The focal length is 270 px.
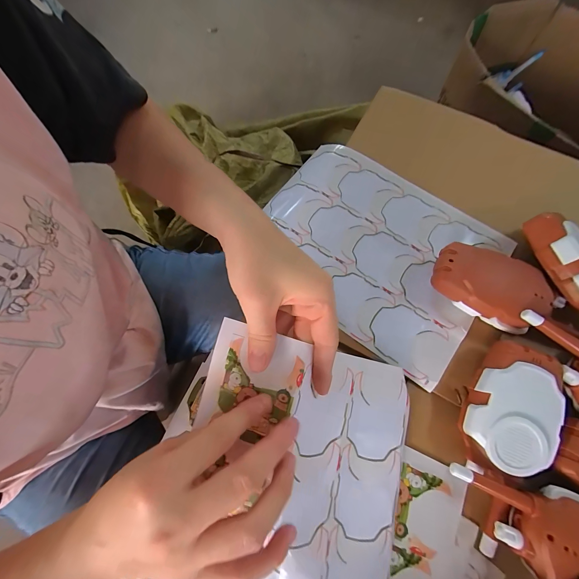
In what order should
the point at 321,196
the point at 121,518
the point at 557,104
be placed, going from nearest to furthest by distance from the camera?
the point at 121,518 → the point at 321,196 → the point at 557,104

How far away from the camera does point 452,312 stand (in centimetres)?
28.1

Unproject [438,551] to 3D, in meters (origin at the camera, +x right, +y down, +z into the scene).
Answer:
(0.124, 0.216, 0.224)

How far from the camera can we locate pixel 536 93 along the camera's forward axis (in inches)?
25.58

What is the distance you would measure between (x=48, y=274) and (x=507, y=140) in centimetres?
53.0

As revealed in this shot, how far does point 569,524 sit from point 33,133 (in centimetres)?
46.0

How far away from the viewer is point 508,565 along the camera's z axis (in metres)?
0.222

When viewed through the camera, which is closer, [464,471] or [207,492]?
[207,492]

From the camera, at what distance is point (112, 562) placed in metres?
0.151

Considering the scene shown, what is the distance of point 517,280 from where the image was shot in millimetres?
258

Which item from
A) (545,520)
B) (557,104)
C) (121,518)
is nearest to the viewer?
(121,518)

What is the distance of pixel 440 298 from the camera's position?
0.284m

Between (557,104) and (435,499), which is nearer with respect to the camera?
(435,499)

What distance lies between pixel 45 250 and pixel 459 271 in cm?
32.8

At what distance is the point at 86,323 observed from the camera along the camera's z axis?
206 mm

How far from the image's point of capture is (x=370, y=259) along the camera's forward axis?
0.301 m

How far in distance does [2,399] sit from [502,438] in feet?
1.153

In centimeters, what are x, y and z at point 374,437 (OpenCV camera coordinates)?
(7.4, 12.8, 23.5)

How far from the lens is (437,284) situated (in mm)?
275

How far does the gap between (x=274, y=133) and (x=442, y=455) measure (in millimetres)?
561

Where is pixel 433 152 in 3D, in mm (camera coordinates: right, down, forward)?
(238, -227, 455)

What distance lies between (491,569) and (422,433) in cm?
11.0
